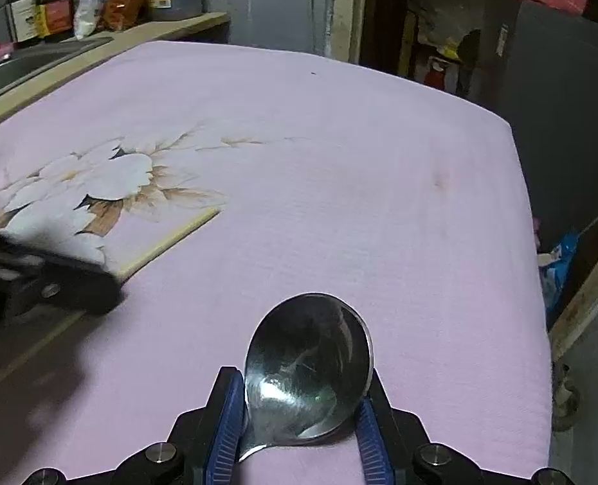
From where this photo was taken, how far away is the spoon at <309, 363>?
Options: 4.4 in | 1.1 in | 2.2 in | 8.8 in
4.4 in

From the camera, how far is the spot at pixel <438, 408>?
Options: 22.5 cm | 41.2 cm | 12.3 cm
12.3 cm

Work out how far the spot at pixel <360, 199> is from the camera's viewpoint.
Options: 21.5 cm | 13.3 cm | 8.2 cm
21.5 cm

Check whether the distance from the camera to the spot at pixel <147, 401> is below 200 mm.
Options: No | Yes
Yes

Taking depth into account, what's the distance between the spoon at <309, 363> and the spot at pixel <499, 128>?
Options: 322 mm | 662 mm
322 mm

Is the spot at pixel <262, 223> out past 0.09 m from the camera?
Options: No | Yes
Yes

